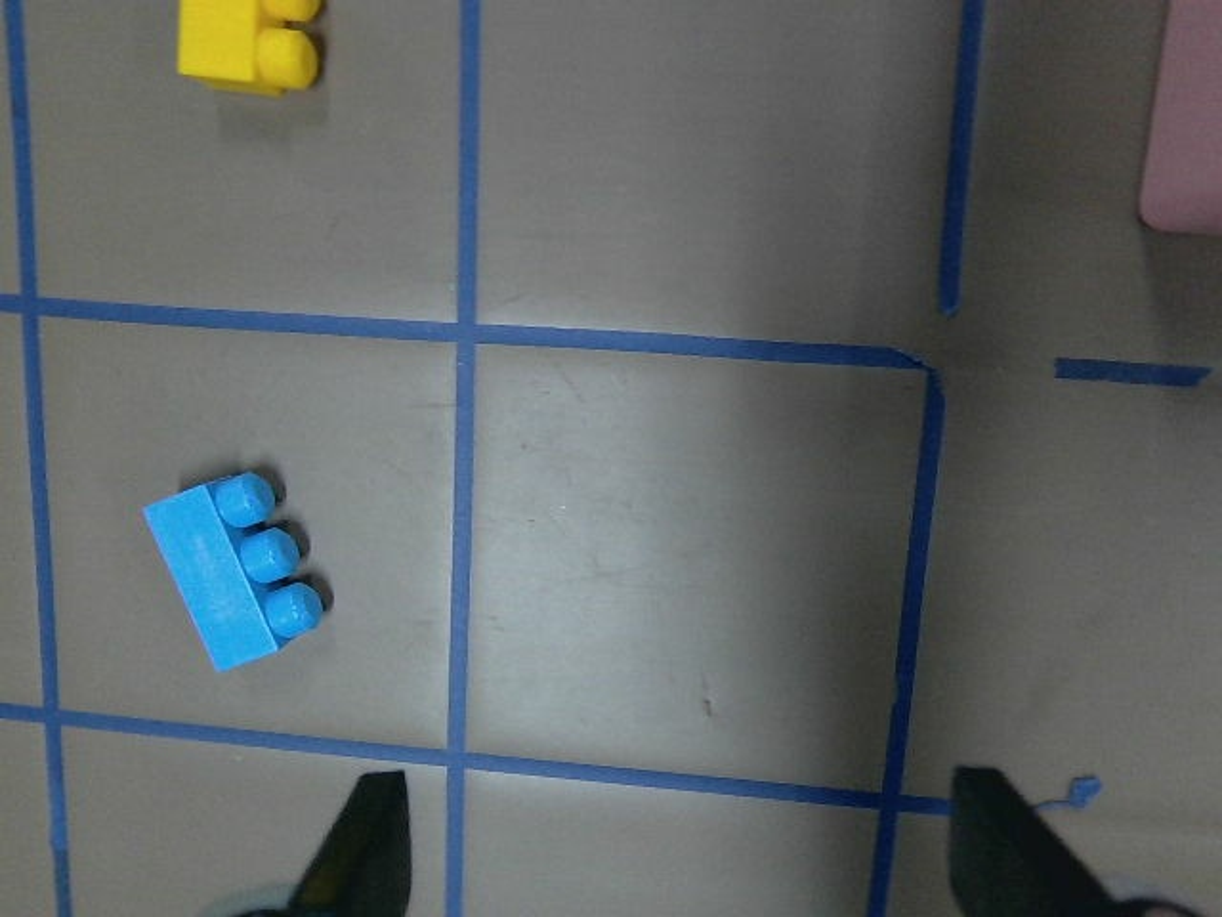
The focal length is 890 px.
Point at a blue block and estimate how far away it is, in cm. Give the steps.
Position in the image: (226, 564)
Edge pixels: (200, 486), (274, 650)
Apparent span = sqrt((274 - 200)**2 + (650 - 486)**2) = 180 px
Real span ~ 9.3 cm
Distance from the camera = focal length * real span / apparent span = 890 * 9.3 / 180 = 46.0 cm
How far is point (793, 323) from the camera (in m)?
0.446
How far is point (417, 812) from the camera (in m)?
0.507
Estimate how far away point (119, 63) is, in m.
0.451
